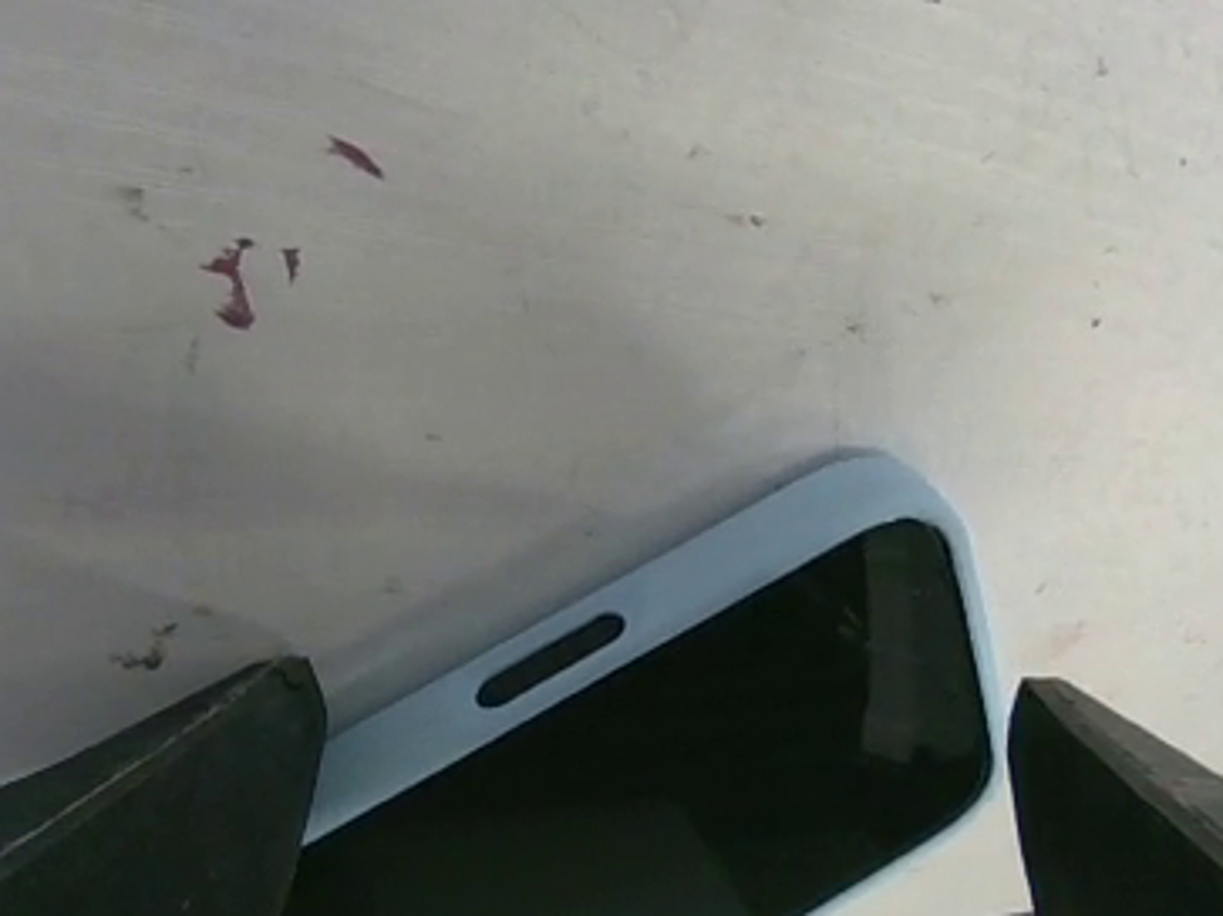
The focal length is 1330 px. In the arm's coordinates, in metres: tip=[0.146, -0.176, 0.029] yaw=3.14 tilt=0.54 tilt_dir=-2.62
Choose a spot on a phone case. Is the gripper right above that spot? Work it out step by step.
Phone case: pixel (854, 496)
Going straight down, the gripper lands at: (623, 652)
Error right in the image ≈ 0.033 m
Error up in the image ≈ 0.011 m
Image right, in the arm's axes = (cos(yaw), sin(yaw)) = (cos(3.14), sin(3.14)) = (-1.000, 0.002)
Image up, in the arm's axes = (-sin(yaw), cos(yaw)) = (-0.002, -1.000)
Move = error right × image right + error up × image up = 0.033 × (-1.000, 0.002) + 0.011 × (-0.002, -1.000) = (-0.033, -0.011) m
Goal = tip + move = (0.146, -0.176) + (-0.033, -0.011) = (0.113, -0.187) m
Length of the move = √((-0.033)² + (-0.011)²) = 0.035 m
Lined up (within 0.02 m)? 0.035 ≥ 0.02, so no
